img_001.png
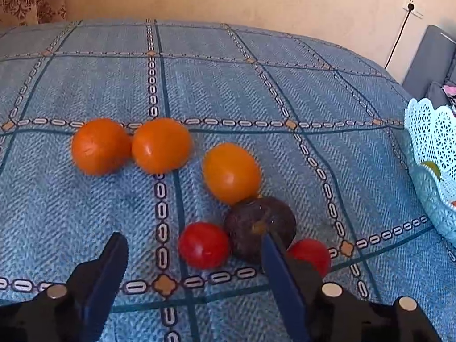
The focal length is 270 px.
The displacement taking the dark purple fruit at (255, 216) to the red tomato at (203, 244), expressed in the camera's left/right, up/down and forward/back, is 3 cm to the left, 1 cm down and 1 cm back.
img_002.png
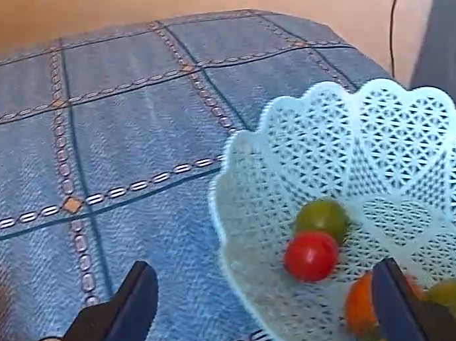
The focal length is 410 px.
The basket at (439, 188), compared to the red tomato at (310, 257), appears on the right side in the image.
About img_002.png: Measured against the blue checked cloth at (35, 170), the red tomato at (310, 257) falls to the right in the image.
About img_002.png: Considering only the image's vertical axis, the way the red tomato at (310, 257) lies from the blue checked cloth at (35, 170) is down.
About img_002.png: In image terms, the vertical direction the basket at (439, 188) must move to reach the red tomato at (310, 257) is down.
